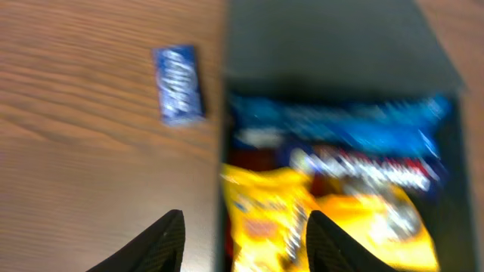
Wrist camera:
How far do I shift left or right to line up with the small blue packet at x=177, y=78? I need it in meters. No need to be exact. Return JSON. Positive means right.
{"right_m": -0.06}
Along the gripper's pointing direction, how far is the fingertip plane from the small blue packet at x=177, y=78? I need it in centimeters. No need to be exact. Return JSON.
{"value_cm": 17}
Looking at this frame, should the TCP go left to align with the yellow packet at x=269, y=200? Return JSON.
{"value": false}
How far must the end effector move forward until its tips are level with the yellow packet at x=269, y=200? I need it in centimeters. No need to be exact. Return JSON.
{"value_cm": 7}
